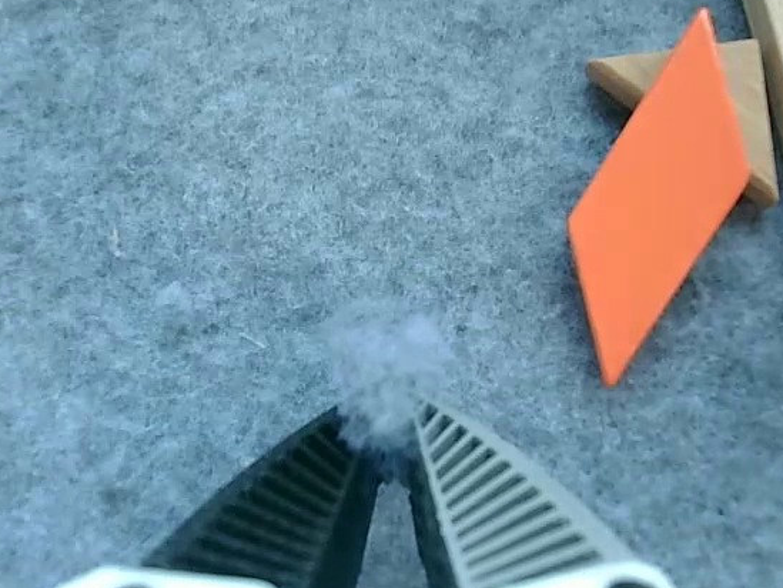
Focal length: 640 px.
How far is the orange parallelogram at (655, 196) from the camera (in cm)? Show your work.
Physical size: about 2.2 cm
Edges: (604, 164), (712, 233)
Size in the image = sqrt((712 - 604)^2 + (233 - 164)^2) = 128 px
Distance = focal length * physical size / size in the image = 640 * 2.2 / 128 = 11.0 cm
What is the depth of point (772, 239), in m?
0.128
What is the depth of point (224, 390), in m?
0.132
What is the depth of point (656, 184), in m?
0.116
